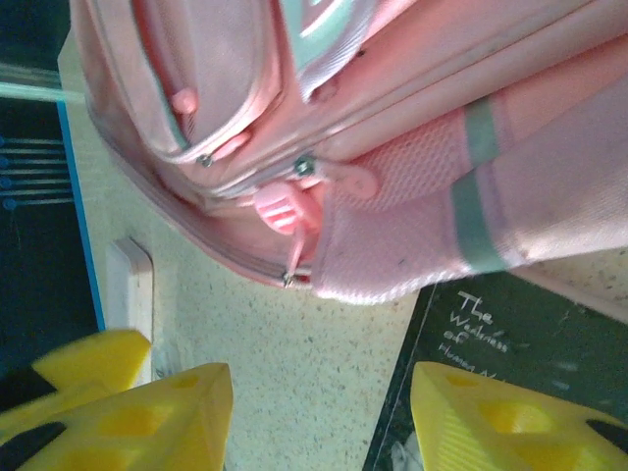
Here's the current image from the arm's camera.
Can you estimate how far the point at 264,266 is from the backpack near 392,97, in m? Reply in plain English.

Straight-line distance, the backpack near 392,97 to the point at 264,266: 0.144 metres.

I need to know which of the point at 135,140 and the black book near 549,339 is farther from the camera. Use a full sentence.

Given the point at 135,140 and the black book near 549,339, the farther one from the lens is the point at 135,140.

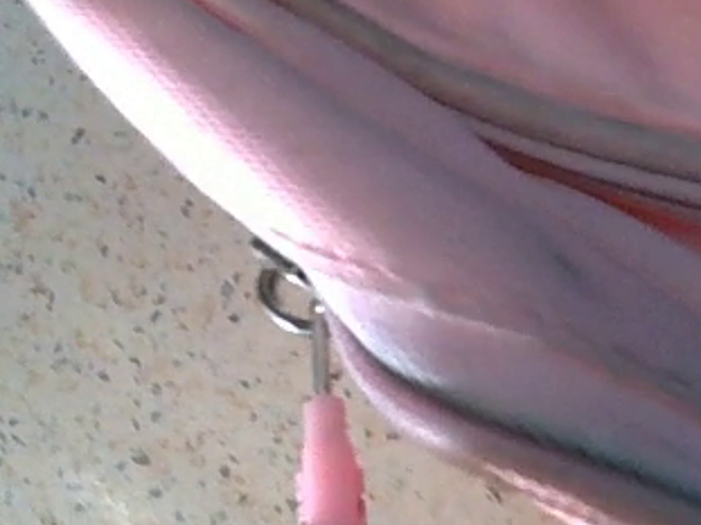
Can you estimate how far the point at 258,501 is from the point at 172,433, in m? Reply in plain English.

Straight-line distance, the point at 172,433 to the point at 258,501: 0.025 metres.

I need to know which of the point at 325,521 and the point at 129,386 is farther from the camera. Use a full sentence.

Given the point at 325,521 and the point at 129,386, the farther one from the lens is the point at 129,386.

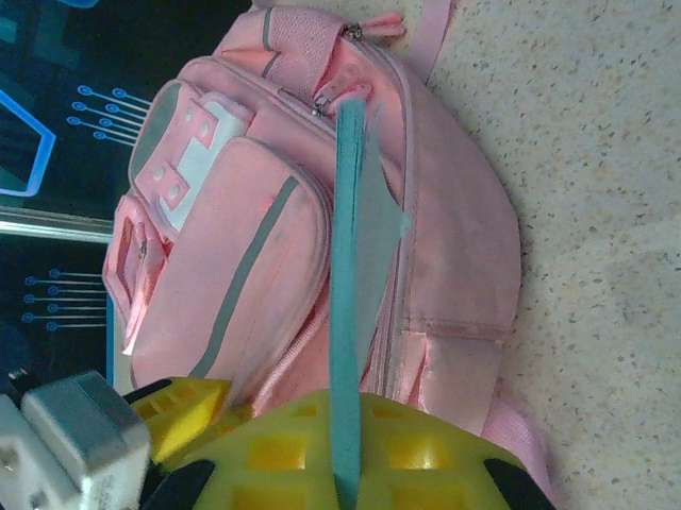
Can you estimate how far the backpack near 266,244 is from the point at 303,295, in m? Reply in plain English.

Straight-line distance, the point at 303,295 to the backpack near 266,244: 0.045 metres.

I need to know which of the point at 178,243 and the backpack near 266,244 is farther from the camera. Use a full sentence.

Given the point at 178,243 and the backpack near 266,244, the farther one from the lens is the point at 178,243.

